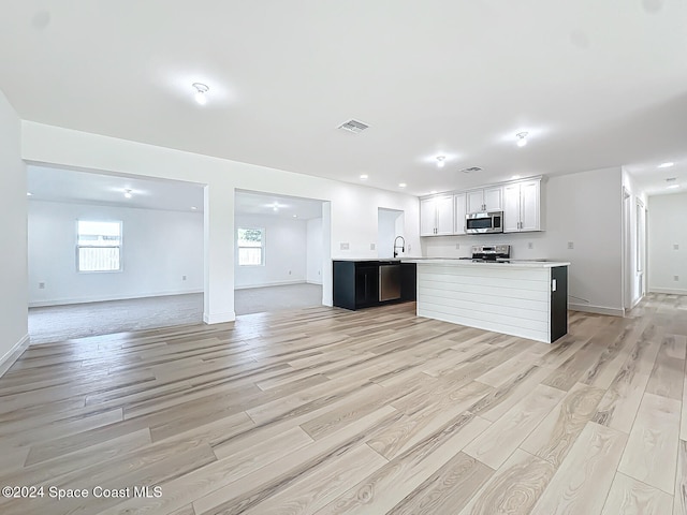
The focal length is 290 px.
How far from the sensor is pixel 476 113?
3.02 metres

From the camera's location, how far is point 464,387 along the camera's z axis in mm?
2357

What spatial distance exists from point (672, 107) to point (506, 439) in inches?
143

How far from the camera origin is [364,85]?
2535 millimetres

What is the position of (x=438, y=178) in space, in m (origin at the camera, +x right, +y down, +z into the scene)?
(1.86, -1.55, 5.75)

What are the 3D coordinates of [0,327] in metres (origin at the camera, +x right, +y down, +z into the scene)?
(-3.17, 0.65, 2.71)

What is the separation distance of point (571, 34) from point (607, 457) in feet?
8.41

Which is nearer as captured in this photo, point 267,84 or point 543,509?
point 543,509

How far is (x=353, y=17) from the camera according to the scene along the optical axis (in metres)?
1.81

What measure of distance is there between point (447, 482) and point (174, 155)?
15.7 ft

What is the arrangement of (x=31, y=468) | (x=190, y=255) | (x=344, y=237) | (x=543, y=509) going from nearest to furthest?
(x=543, y=509), (x=31, y=468), (x=344, y=237), (x=190, y=255)

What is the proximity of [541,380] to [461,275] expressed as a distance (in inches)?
83.6

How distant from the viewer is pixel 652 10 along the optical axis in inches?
67.9

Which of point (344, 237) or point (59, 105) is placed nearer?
point (59, 105)

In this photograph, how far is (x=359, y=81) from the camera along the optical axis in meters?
2.47

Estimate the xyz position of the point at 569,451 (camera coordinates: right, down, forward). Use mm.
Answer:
(1247, 1070, 1618)

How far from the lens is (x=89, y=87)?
2.59 metres

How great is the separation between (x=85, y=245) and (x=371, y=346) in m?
7.85

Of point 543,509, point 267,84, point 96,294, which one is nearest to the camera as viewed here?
point 543,509

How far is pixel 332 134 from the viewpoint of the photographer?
3615 millimetres

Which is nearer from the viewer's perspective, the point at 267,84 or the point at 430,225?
the point at 267,84

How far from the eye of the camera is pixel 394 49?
2094mm

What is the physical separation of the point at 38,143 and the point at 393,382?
464 cm
